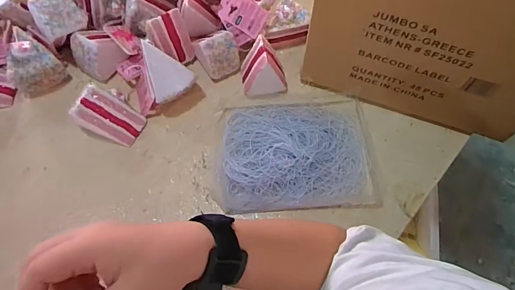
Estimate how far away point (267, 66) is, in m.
0.501
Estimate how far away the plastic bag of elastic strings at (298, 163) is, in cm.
51.4
